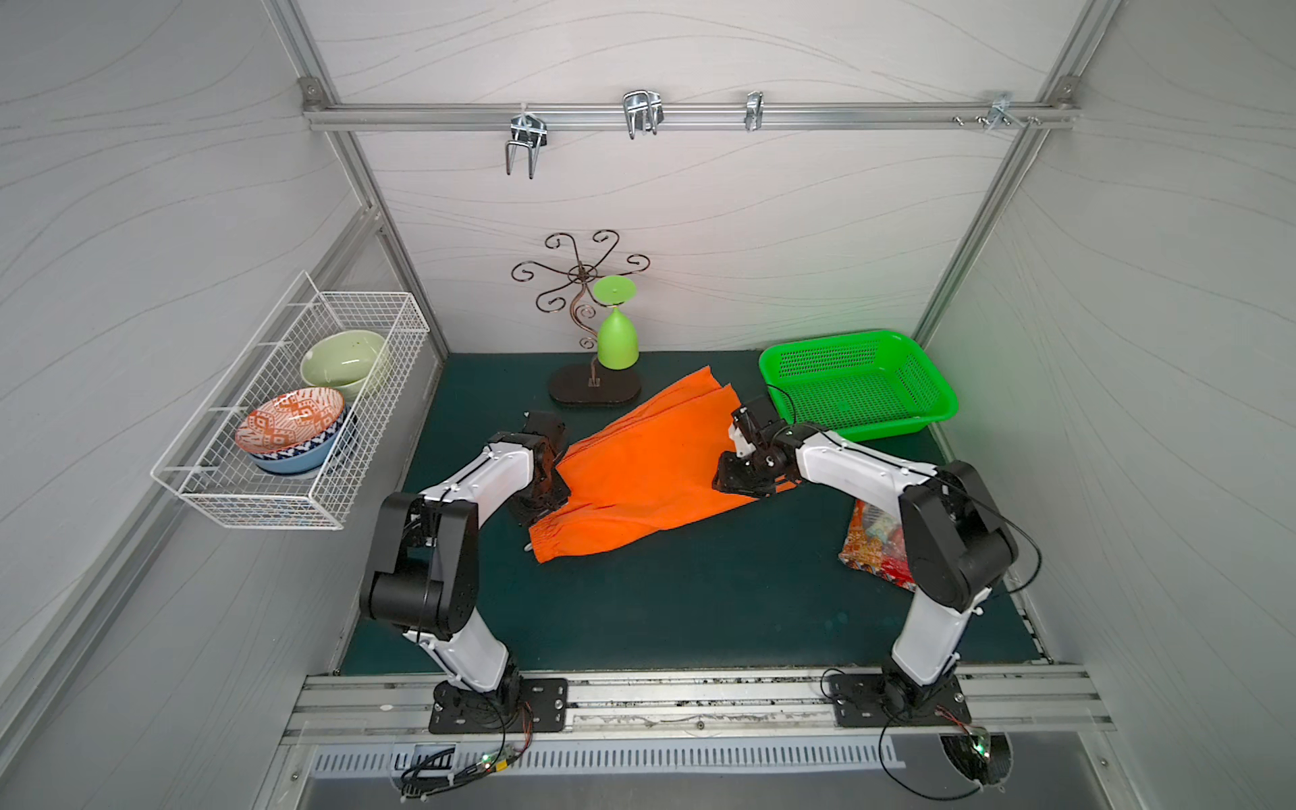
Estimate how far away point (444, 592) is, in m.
0.467
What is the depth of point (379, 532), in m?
0.481
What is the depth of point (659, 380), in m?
1.166
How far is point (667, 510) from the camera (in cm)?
93.3
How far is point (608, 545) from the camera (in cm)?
90.3
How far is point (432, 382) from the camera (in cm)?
120.9
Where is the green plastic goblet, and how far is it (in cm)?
(618, 347), 94.0 cm
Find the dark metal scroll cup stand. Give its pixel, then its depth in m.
(595, 384), 1.150 m
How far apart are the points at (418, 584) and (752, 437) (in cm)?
49.8
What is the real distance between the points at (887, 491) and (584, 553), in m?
0.539
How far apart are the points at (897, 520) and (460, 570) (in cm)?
44.3
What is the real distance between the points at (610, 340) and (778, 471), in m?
0.402
